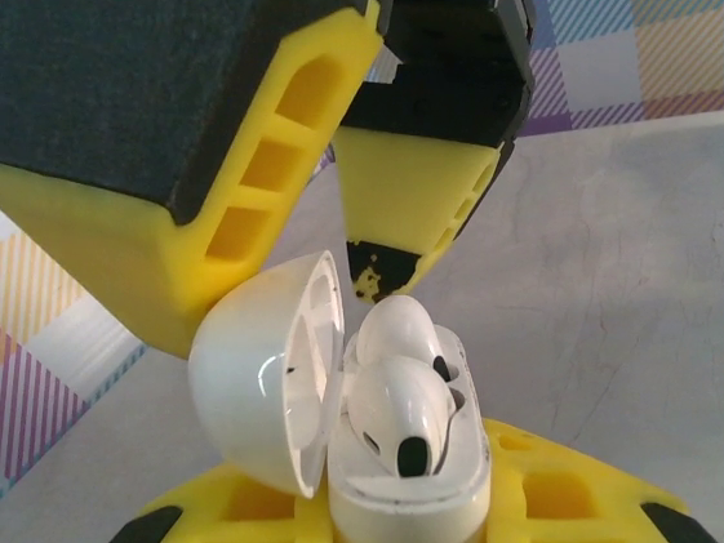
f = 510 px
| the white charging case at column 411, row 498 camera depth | 5 cm |
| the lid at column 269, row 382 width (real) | 2 cm |
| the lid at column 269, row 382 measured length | 3 cm |
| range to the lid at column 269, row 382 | 6 cm |
